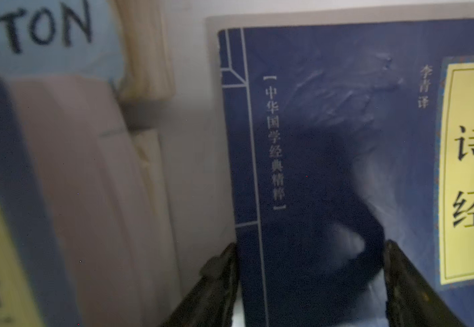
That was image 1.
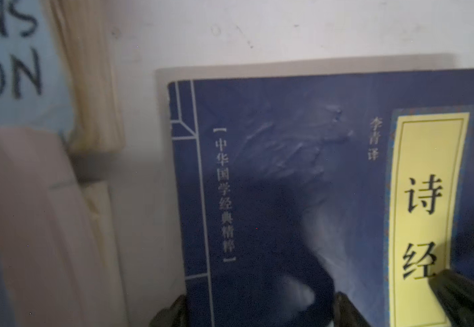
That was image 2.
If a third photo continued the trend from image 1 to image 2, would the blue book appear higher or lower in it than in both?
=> lower
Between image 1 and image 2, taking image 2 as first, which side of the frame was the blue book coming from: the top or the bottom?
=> the bottom
